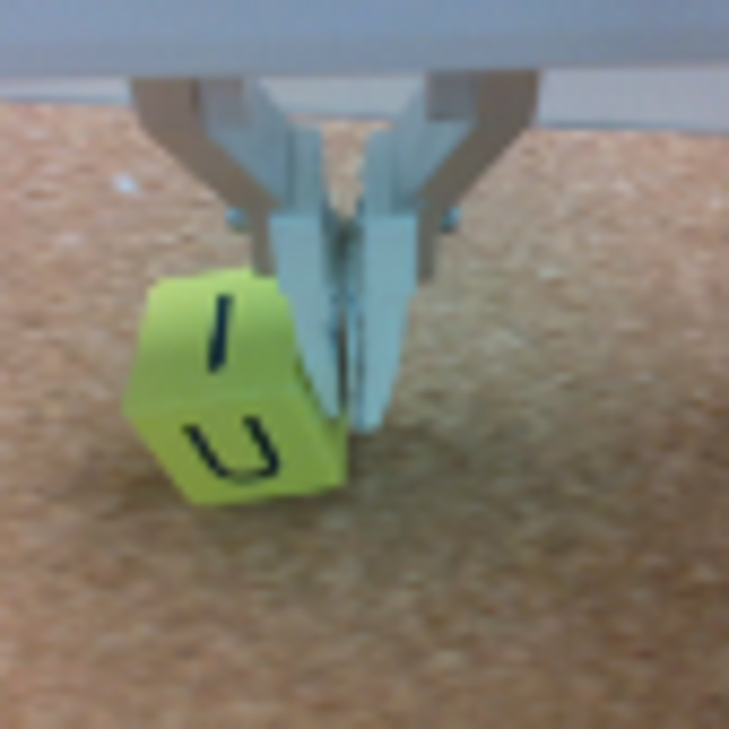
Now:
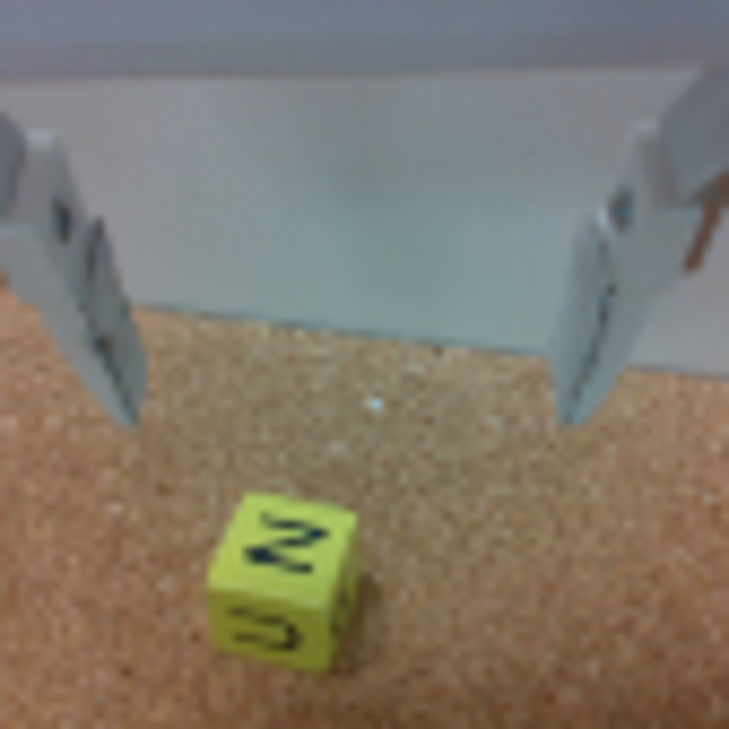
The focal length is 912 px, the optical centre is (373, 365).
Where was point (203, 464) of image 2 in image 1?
out of view
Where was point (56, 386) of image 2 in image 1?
out of view
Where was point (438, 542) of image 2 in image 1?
hidden
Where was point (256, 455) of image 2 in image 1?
out of view
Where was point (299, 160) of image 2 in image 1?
out of view
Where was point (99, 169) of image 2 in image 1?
out of view
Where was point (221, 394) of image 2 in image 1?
out of view
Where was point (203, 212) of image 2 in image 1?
out of view
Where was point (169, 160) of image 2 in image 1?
out of view
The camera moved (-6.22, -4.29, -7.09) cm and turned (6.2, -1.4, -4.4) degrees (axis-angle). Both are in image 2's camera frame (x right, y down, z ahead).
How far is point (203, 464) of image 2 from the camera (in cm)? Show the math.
Match in image 1: out of view, so can't triangulate
Depth ≈ 32.3 cm
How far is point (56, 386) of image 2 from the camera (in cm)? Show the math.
Match in image 1: out of view, so can't triangulate
Depth ≈ 35.0 cm
